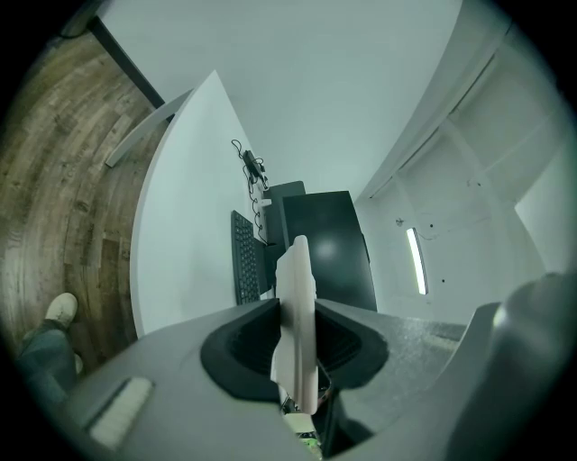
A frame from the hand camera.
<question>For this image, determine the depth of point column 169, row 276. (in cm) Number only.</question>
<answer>13.8</answer>
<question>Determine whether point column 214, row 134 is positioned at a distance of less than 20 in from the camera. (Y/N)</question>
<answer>Y</answer>
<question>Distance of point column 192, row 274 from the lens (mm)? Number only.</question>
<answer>180</answer>
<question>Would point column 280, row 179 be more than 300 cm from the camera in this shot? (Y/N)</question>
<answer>N</answer>
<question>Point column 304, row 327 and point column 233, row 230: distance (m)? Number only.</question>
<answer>0.304</answer>
